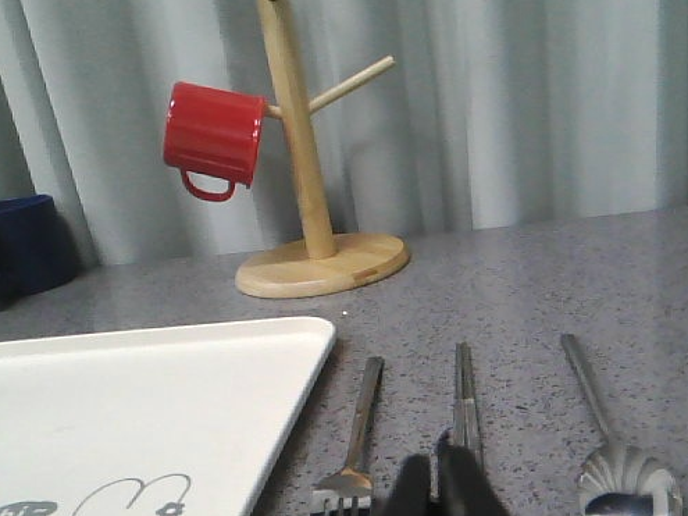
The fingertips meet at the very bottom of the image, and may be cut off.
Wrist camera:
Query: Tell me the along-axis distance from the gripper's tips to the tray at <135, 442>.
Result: ~206 mm
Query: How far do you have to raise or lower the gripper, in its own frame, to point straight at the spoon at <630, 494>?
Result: down: 80 mm
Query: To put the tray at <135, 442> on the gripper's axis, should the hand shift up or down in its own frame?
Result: down
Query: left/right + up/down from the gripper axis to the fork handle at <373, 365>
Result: left: 36 mm / down: 97 mm
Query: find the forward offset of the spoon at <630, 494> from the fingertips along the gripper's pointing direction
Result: ~117 mm
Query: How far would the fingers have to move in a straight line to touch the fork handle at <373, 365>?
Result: ~287 mm
